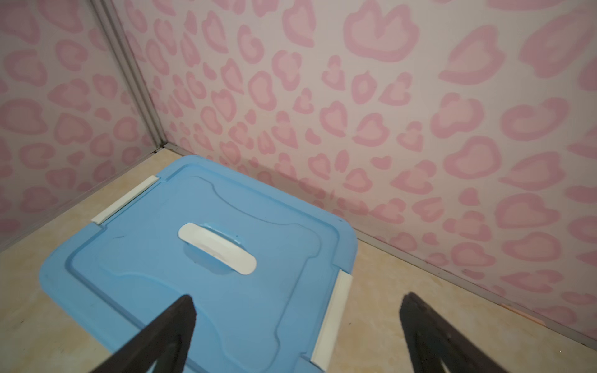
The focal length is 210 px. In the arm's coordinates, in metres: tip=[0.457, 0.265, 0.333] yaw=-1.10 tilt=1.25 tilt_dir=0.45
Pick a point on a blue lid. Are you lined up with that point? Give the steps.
Blue lid: pixel (123, 268)
Where the gripper would land, going straight down: (285, 361)
Gap right in the picture ≈ -0.189 m
Gap up in the picture ≈ 0.078 m
Picture right, in the arm's axes = (cos(yaw), sin(yaw)) = (cos(-1.10), sin(-1.10)) = (0.454, -0.891)
Picture up, in the arm's axes = (-sin(yaw), cos(yaw)) = (0.891, 0.454)
Move = gap right × picture right + gap up × picture up = -0.189 × (0.454, -0.891) + 0.078 × (0.891, 0.454) = (-0.016, 0.204) m
New position = tip + move = (0.457, 0.265) + (-0.016, 0.204) = (0.441, 0.469) m
Length of the move = √((-0.016)² + 0.204²) = 0.205 m
Lined up (within 0.02 m)? 0.205 ≥ 0.02, so no
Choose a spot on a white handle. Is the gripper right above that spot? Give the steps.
White handle: pixel (197, 236)
Where the gripper would land, going straight down: (285, 361)
Gap right in the picture ≈ -0.117 m
Gap up in the picture ≈ 0.120 m
Picture right, in the arm's axes = (cos(yaw), sin(yaw)) = (cos(-1.10), sin(-1.10)) = (0.454, -0.891)
Picture up, in the arm's axes = (-sin(yaw), cos(yaw)) = (0.891, 0.454)
Move = gap right × picture right + gap up × picture up = -0.117 × (0.454, -0.891) + 0.120 × (0.891, 0.454) = (0.054, 0.159) m
New position = tip + move = (0.457, 0.265) + (0.054, 0.159) = (0.511, 0.424) m
Length of the move = √(0.054² + 0.159²) = 0.168 m
Lined up (within 0.02 m)? 0.168 ≥ 0.02, so no
